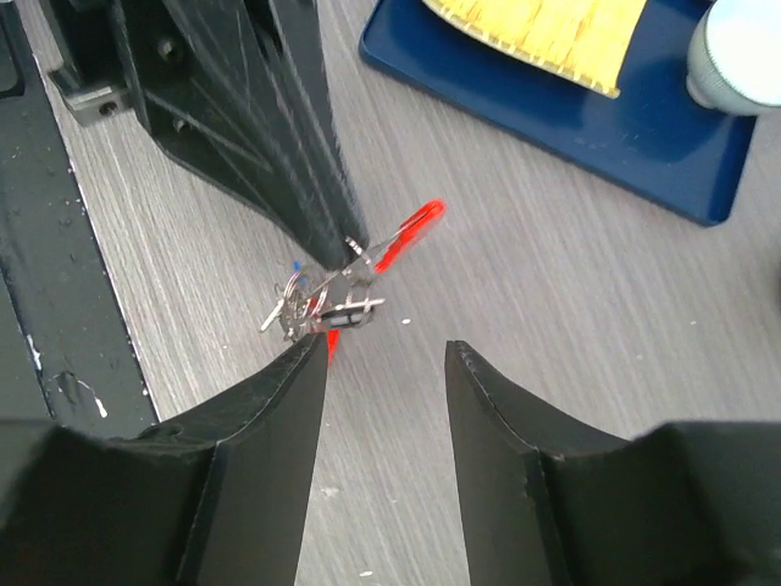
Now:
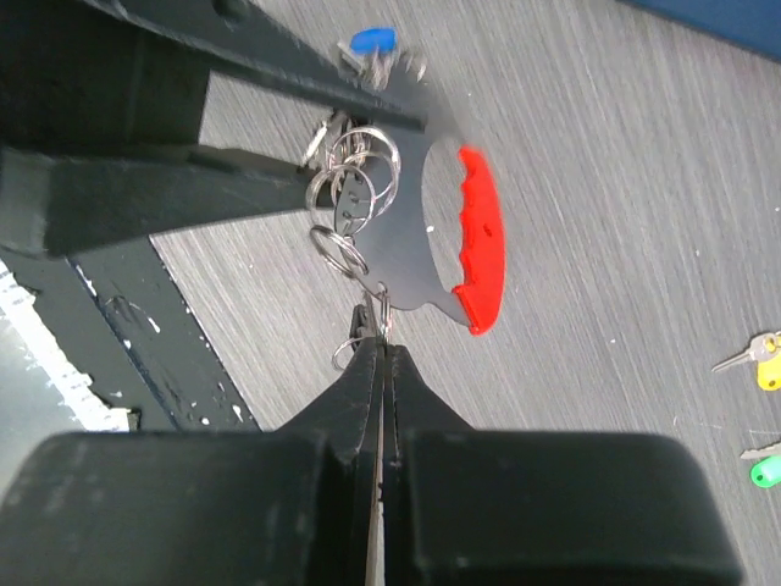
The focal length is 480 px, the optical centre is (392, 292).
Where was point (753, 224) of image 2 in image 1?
[677, 333]
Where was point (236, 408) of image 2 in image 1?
hidden
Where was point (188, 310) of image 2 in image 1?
[145, 392]
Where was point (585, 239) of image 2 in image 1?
[544, 339]
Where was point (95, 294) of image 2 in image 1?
[40, 368]
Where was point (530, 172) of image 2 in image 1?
[493, 276]
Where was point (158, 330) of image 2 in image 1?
[104, 414]
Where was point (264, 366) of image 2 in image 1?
hidden
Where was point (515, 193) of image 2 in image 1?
[482, 293]
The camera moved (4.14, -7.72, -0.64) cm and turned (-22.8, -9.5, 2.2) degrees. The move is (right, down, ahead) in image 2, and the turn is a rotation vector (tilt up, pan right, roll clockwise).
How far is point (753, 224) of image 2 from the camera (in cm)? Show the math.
In image 1: (677, 333)
Lens distortion: small
Without the rotation = (677, 333) rotated by (22.8, 9.5, -2.2) degrees = (817, 113)
Shift in y = 113 − 224 = -111 px
Pixels from centre = 113 − 292 = -179 px
Depth = (focal length × move down − pixels from centre × move ahead) ÷ shift = (480 × (-7.72) − (-179) × (-0.64)) ÷ (-111) = (-3705.6 − 114.56) ÷ (-111) = -3820.16 ÷ (-111) = 34.4 cm
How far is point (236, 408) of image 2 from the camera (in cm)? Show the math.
In image 1: hidden, so can't triangulate
Estimated depth ≈ 38.4 cm
